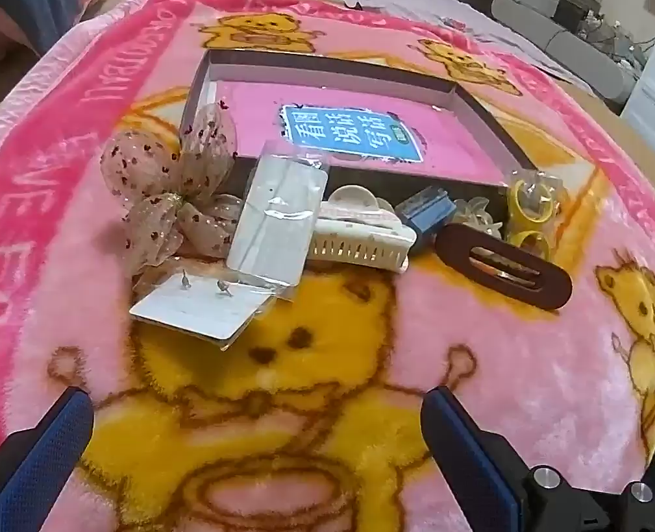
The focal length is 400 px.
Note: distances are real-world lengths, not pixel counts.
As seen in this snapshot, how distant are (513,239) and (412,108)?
0.24 metres

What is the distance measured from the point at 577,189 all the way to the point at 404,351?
1.237 ft

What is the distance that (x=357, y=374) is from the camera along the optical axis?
0.20 m

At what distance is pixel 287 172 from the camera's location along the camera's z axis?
0.22 m

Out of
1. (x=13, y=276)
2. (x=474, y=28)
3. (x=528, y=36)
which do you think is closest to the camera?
(x=13, y=276)

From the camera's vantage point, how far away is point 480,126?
41.5 centimetres

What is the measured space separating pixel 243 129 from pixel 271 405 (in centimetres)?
24.4

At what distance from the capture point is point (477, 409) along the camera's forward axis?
0.648ft

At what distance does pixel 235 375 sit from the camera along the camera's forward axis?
17.9 cm

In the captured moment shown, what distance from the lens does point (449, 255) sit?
26.6 cm

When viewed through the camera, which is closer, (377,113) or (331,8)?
(377,113)

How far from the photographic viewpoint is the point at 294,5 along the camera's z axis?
0.67 m

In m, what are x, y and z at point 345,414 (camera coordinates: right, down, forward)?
(0.010, 0.070, 0.181)

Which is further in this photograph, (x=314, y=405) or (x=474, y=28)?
(x=474, y=28)

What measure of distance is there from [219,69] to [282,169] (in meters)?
0.25

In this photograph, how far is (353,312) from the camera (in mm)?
221

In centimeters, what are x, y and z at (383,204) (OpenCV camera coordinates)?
(3.6, -3.9, 25.2)

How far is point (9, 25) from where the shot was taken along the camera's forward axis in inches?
12.31

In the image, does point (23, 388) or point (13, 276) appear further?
point (13, 276)

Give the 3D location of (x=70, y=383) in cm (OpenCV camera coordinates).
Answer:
(-12.1, 5.6, 15.6)

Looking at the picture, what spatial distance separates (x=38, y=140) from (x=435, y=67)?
579 millimetres

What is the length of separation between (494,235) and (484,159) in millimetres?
151

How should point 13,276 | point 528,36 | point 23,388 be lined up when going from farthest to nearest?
point 528,36, point 13,276, point 23,388
